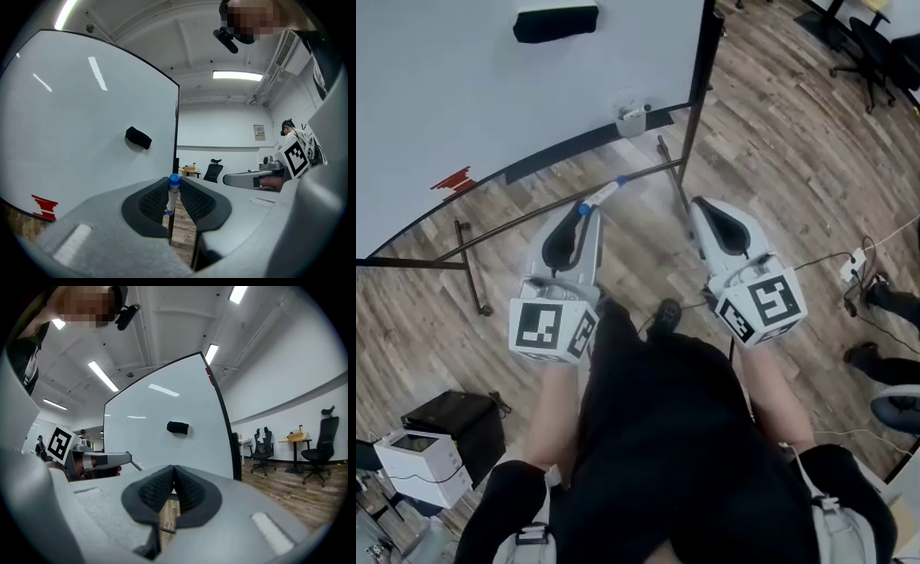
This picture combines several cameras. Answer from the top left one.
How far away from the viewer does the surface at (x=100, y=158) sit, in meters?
0.236 m
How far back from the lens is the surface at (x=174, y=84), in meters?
0.581 m
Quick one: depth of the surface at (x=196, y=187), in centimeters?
7.9 cm
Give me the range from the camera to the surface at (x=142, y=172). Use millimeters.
350 mm
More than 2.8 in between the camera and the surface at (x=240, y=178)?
Yes
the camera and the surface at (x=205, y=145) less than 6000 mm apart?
Yes
